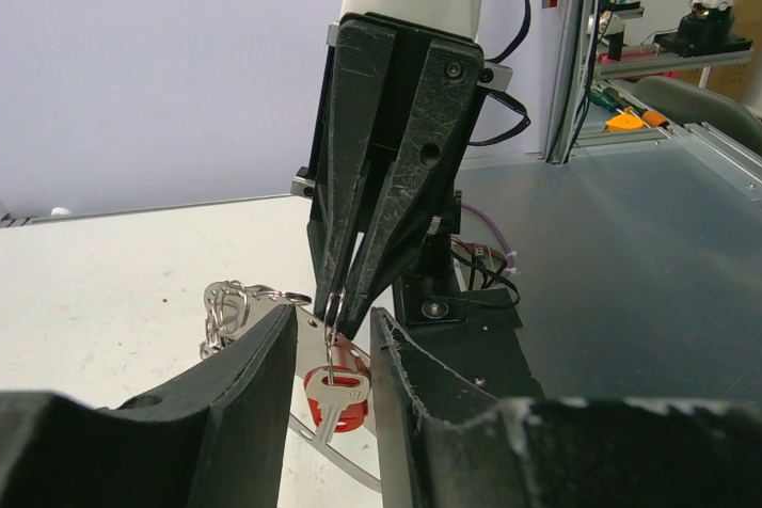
Q: sideways move needed to align with the red oblong plastic tag at [353, 414] in cm?
A: My estimate is 0.8 centimeters to the right.
